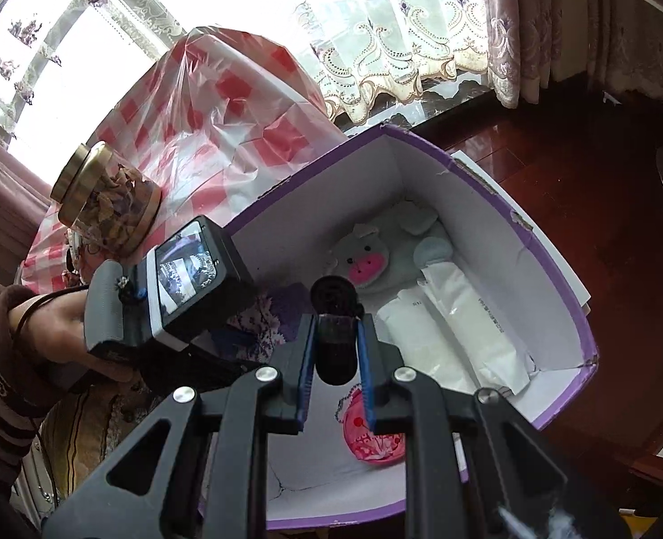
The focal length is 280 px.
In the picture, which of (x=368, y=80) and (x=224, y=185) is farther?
(x=368, y=80)

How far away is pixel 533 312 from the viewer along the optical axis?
0.159 m

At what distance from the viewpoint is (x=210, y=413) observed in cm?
6.5

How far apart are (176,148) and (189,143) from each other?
0.052 meters

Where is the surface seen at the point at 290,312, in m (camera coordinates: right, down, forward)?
(-0.043, 0.046, 0.292)

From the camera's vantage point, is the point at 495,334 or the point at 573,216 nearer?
the point at 495,334

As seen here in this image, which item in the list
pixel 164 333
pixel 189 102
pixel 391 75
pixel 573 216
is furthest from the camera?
pixel 391 75

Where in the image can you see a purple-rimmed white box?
[562, 284]

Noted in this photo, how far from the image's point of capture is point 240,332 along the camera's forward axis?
0.304 metres

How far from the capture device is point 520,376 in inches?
6.60

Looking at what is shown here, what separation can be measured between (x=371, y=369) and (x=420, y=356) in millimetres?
153

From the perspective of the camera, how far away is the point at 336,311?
0.129m

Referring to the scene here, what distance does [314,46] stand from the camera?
0.630m

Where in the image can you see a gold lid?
(70, 173)

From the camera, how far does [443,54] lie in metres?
0.740

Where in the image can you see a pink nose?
(378, 257)

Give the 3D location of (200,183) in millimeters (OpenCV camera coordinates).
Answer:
(-171, -109, 316)

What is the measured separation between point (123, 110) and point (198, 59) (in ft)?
1.574

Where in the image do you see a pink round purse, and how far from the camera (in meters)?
[378,440], 0.204 meters

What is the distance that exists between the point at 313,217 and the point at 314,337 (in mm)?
183

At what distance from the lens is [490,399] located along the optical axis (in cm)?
6.2
